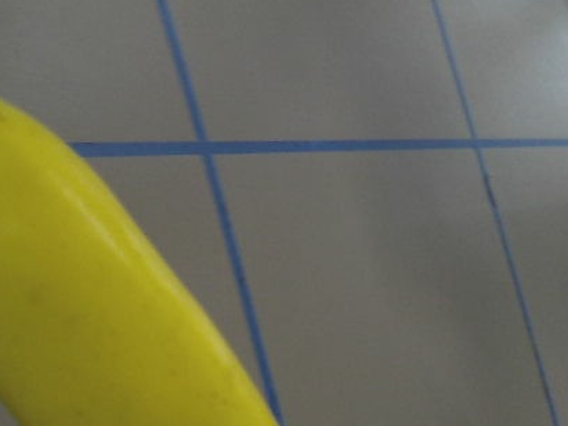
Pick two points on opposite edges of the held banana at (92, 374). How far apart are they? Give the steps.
True span ≈ 4.0 cm
Edges: (19, 422), (199, 304)
Span in pixels = √((199 - 19)² + (422 - 304)²) = 215 px
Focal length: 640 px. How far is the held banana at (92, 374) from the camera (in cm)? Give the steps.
Depth = focal length · true span / span in pixels = 640 · 4.0 / 215 = 11.9 cm
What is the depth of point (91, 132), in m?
0.423
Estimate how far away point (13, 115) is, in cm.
11.9
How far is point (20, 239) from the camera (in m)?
0.106
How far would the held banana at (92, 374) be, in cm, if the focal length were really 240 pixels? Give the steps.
Depth = focal length · true span / span in pixels = 240 · 4.0 / 215 = 4.5 cm
